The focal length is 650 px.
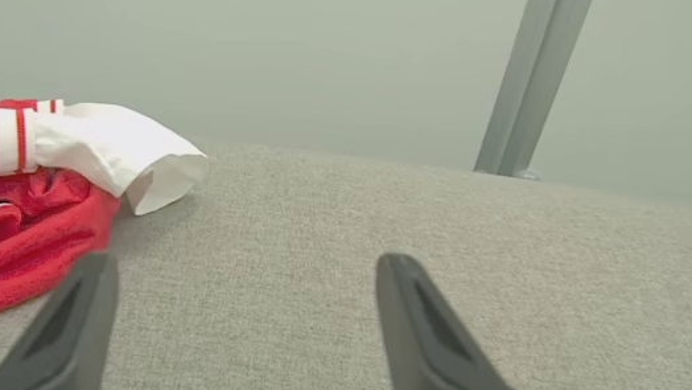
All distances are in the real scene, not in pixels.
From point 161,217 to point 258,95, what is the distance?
41.5 centimetres

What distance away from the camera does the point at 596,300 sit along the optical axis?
34.5 cm

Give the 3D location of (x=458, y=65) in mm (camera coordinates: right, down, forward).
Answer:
(120, -140, 749)

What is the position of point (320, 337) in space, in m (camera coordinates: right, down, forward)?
(-0.011, 0.062, 0.277)

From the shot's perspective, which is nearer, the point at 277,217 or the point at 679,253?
the point at 277,217

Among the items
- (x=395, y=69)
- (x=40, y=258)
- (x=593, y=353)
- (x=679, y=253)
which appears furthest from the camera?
(x=395, y=69)

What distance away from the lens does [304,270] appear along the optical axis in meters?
0.32

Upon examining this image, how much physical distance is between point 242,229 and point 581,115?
0.56 metres

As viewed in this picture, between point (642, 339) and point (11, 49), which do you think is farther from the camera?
point (11, 49)

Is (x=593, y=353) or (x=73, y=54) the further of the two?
(x=73, y=54)

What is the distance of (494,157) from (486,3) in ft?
0.60

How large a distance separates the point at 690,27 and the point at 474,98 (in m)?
0.22

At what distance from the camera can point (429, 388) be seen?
0.09m

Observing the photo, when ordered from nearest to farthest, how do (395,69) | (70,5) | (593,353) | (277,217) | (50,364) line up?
(50,364)
(593,353)
(277,217)
(70,5)
(395,69)

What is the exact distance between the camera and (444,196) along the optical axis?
42.4cm

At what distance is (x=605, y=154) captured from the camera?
821mm

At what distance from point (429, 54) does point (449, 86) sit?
1.85 inches

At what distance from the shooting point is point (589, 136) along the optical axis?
809 millimetres

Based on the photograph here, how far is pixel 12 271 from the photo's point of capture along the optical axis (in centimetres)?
25.4

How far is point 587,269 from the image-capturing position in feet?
1.22

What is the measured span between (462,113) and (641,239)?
0.39 m

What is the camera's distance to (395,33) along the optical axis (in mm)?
716

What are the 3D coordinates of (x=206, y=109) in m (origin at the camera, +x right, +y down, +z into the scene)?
(-0.159, -0.098, 0.731)
